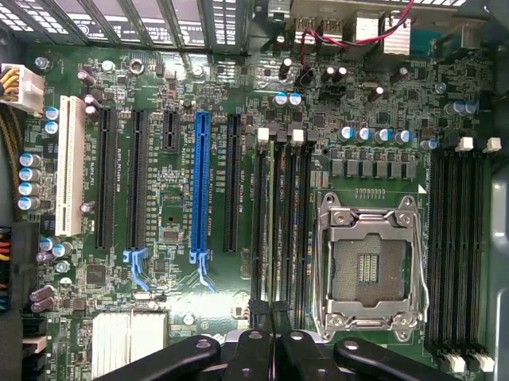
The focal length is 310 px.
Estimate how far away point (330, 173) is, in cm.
21.7
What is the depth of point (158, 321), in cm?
20.2
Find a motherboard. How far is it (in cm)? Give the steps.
Position in the image: (168, 198)
Edge pixels: (22, 213), (485, 213)
Size in pixels = 485 - 22 = 463 px
Real size: about 31.6 cm
Distance = focal length * real size / size in pixels = 310 * 31.6 / 463 = 21.2 cm
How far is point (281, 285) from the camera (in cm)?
21.3
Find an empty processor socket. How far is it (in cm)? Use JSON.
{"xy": [369, 270], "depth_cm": 21.6}
